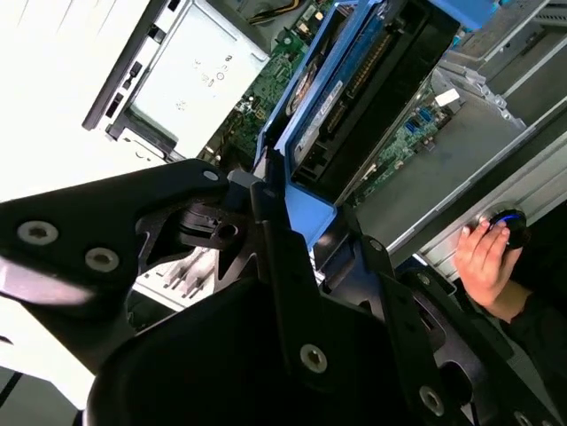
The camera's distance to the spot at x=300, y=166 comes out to 0.139 m.
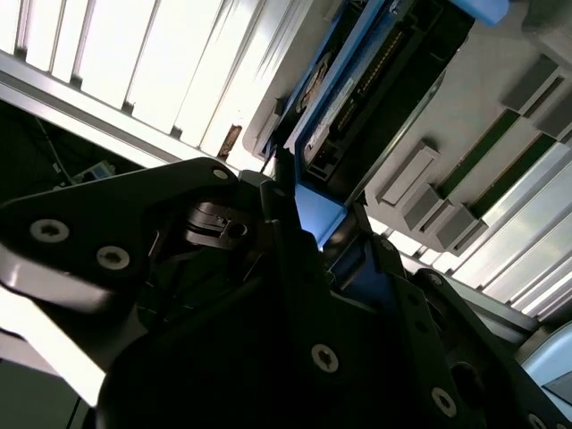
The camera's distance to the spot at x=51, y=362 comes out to 0.065 m.
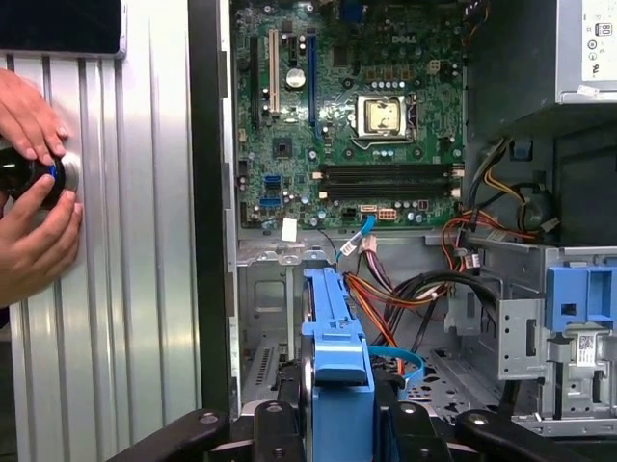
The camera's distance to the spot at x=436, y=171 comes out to 0.414 m.
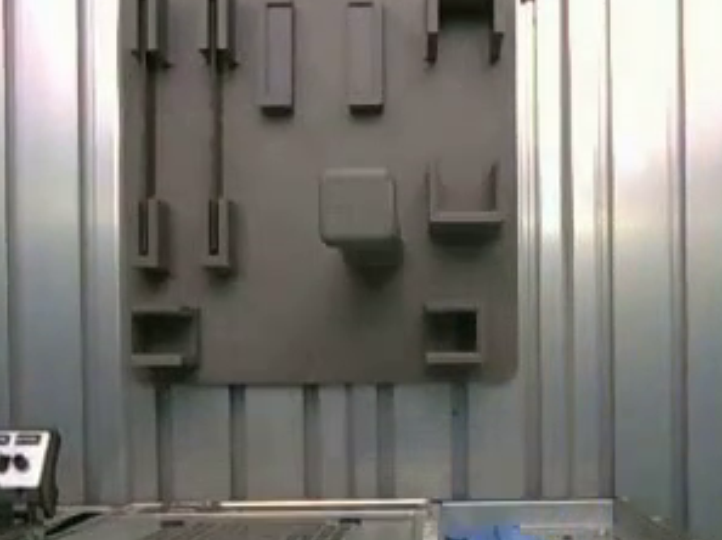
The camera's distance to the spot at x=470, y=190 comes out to 0.517 m.
